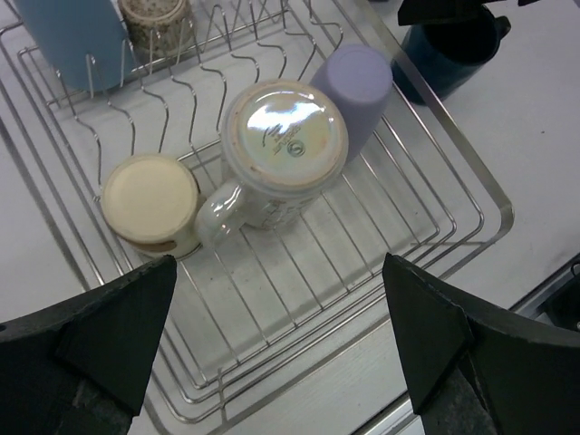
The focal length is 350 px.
distance from camera to the spot at pixel x=120, y=354 in cm? Leave out the unit.
10.1
From where this photo was taken, how far away is the spot at pixel x=179, y=38 in cm? Leave out the unit.
34.8
Give me the depth of the spot at pixel x=14, y=67. Give it in cm. Leave out the unit.
35.6
Tell me the distance from the camera to the spot at pixel x=48, y=79. Give it in cm. Leave out the unit.
36.3
Given 60 centimeters, is the spot at pixel x=225, y=89 nearer the camera than that? Return a boolean.
true
